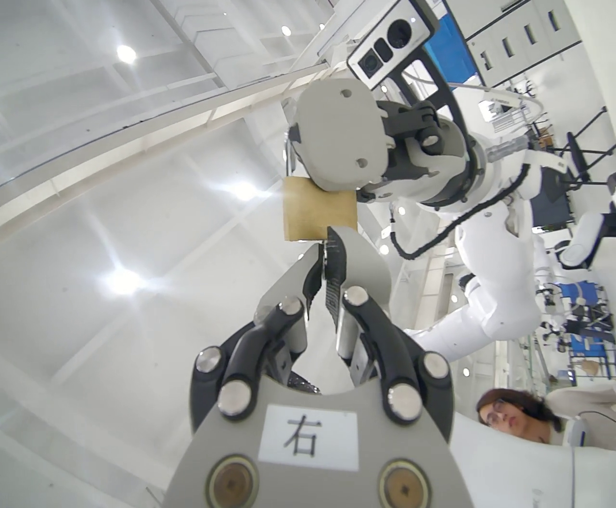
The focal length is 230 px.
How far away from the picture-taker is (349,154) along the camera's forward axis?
178 millimetres

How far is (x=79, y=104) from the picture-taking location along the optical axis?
8.388 feet

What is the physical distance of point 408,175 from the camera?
0.652 ft

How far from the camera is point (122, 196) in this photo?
9.018 ft

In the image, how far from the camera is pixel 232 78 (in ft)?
12.962

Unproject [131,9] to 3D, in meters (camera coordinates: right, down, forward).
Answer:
(-2.952, -3.601, 3.083)

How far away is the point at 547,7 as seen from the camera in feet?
3.371

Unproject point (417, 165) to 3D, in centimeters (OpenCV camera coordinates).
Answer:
(8.7, -6.4, 20.0)

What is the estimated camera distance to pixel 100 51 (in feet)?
9.134

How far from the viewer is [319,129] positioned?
178 mm

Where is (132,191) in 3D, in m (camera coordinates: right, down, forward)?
(-2.424, -0.629, 2.833)

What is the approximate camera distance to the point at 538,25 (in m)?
1.100
